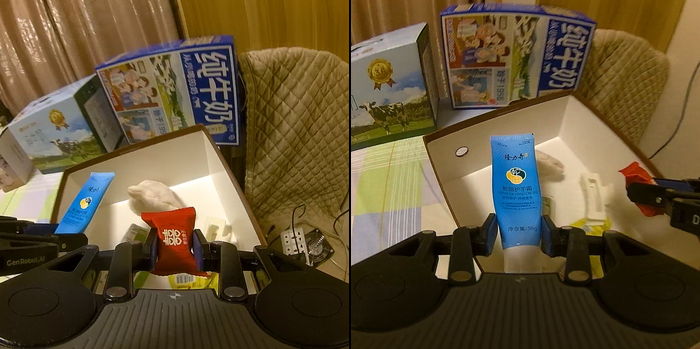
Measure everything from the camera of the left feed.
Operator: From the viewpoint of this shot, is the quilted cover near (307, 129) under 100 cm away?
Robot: yes
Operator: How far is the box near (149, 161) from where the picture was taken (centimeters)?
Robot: 32.6 cm, roughly.
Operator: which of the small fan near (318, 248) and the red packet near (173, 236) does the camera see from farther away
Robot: the small fan
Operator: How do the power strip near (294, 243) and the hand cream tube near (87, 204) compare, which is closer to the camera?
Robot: The hand cream tube, I think.
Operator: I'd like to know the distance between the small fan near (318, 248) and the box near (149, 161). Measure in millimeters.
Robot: They're about 545 mm apart.
